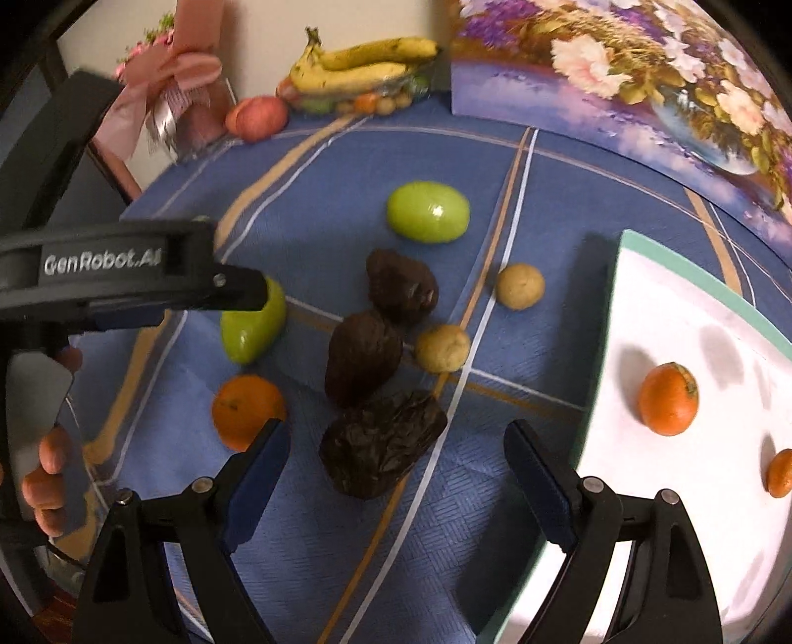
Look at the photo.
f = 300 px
the orange seen at (243,405) or the round green fruit seen at (248,334) nearer camera: The orange.
width across the dark wrinkled fruit seen at (370,448): 3.2 centimeters.
